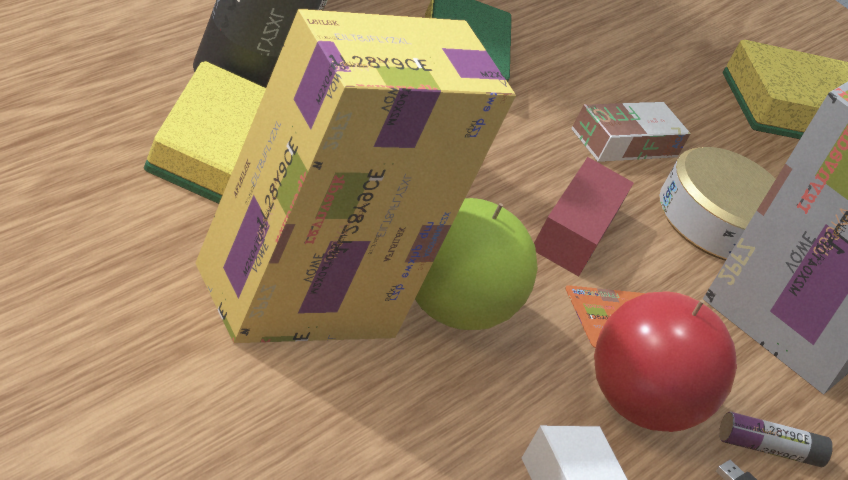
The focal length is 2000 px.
> Between the surface at (251, 177) and the box at (630, 131), how far is it?
As the crow flies, the box at (630, 131) to the surface at (251, 177) is 37.8 centimeters.
> Between the can at (713, 197) and the sponge at (205, 132), how far is it?
As the crow flies, the sponge at (205, 132) to the can at (713, 197) is 34.4 centimeters.
> Between the block at (582, 216) and the surface at (417, 237), how far is it?
As the crow flies, the surface at (417, 237) to the block at (582, 216) is 19.8 centimeters.
> Between the surface at (671, 294) and the surface at (217, 123), how far is it?
As the crow flies, the surface at (217, 123) to the surface at (671, 294) is 28.1 centimeters.
> Between the surface at (607, 469) and the surface at (169, 160), how far is it?
As the crow flies, the surface at (169, 160) to the surface at (607, 469) is 30.6 centimeters.
> Less than 60 centimeters between the lens and the sponge at (205, 132)? Yes or no?
no
> Which of the box at (630, 131) and the surface at (251, 177) is the camera farther from?
Between the surface at (251, 177) and the box at (630, 131), the one that lies farther from the camera is the box at (630, 131).
